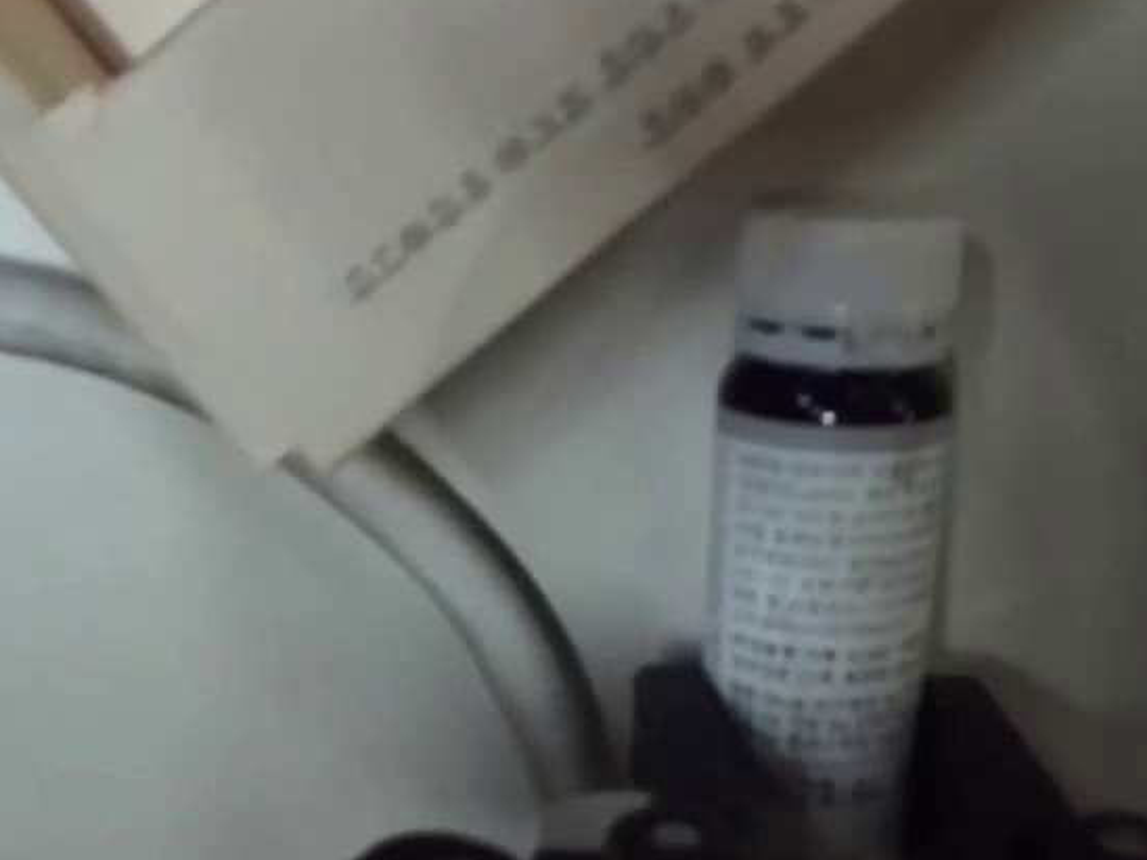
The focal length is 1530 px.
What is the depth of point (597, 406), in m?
0.167
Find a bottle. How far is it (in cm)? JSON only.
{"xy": [836, 388], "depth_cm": 14.6}
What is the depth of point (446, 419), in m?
0.167
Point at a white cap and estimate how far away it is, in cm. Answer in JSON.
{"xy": [844, 277], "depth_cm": 14.4}
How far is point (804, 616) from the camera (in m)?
0.152
